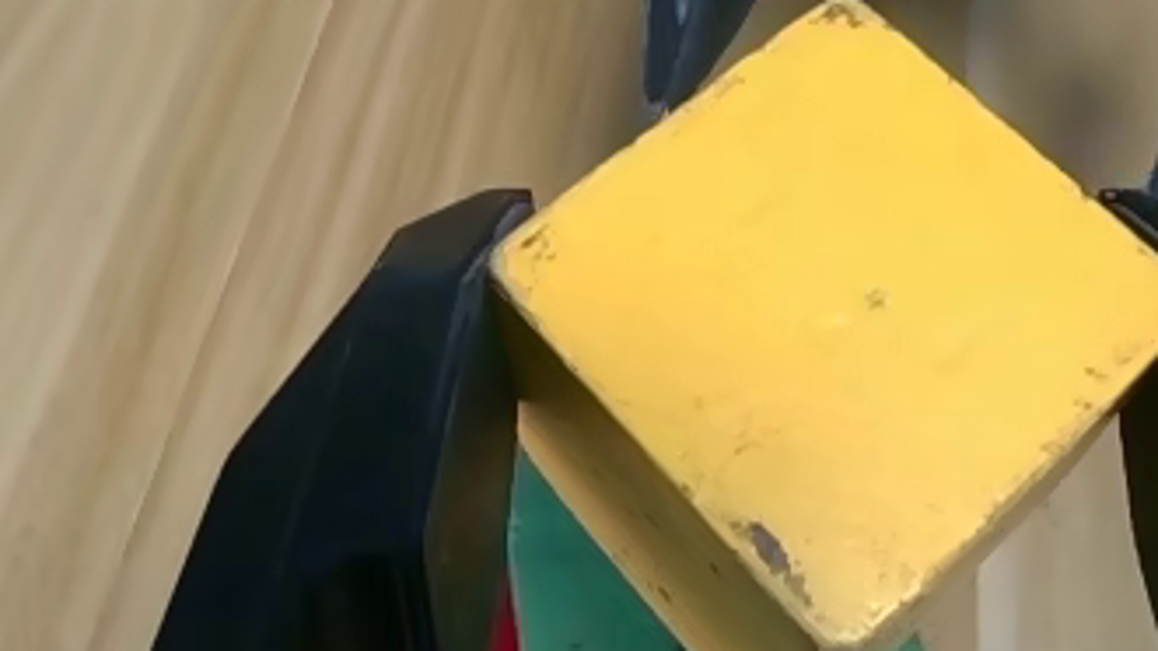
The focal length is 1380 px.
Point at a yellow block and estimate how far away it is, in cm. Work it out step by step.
Location: (830, 320)
Edge pixels: (629, 148), (1000, 534)
Apparent size = √((1000 - 629)² + (534 - 148)²) = 535 px
Actual size ≈ 3.7 cm
Depth = focal length · actual size / apparent size = 1380 · 3.7 / 535 = 9.5 cm
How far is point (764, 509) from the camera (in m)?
0.085
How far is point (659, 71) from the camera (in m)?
0.201
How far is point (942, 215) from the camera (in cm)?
9.6
